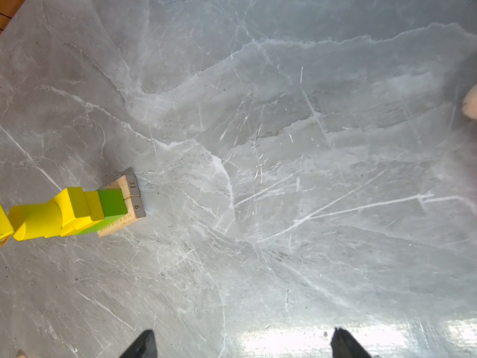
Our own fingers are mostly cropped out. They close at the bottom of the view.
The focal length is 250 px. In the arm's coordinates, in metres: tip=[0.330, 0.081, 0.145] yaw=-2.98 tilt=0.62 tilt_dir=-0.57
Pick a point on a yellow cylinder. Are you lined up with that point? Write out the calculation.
Yellow cylinder: at (36, 225)
Spot straight below the gripper: (316, 253)
Gap right in the image ≈ -0.229 m
Gap up in the image ≈ 0.020 m
Image right, in the arm's axes = (cos(yaw), sin(yaw)) = (cos(-2.98), sin(-2.98)) = (-0.987, -0.161)
Image up, in the arm's axes = (-sin(yaw), cos(yaw)) = (0.161, -0.987)
Move = gap right × image right + gap up × image up = -0.229 × (-0.987, -0.161) + 0.020 × (0.161, -0.987) = (0.229, 0.017) m
New position = tip + move = (0.330, 0.081) + (0.229, 0.017) = (0.559, 0.098) m
Length of the move = √(0.229² + 0.017²) = 0.230 m
Lined up (within 0.02 m)? 0.230 ≥ 0.02, so no
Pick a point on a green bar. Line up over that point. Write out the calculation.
Green bar: at (111, 203)
Spot straight below the gripper: (316, 253)
Gap right in the image ≈ -0.213 m
Gap up in the image ≈ 0.036 m
Image right, in the arm's axes = (cos(yaw), sin(yaw)) = (cos(-2.98), sin(-2.98)) = (-0.987, -0.161)
Image up, in the arm's axes = (-sin(yaw), cos(yaw)) = (0.161, -0.987)
Move = gap right × image right + gap up × image up = -0.213 × (-0.987, -0.161) + 0.036 × (0.161, -0.987) = (0.216, -0.001) m
New position = tip + move = (0.330, 0.081) + (0.216, -0.001) = (0.546, 0.080) m
Length of the move = √(0.216² + (-0.001)²) = 0.216 m
Lined up already (within 0.02 m)? 0.216 ≥ 0.02, so no
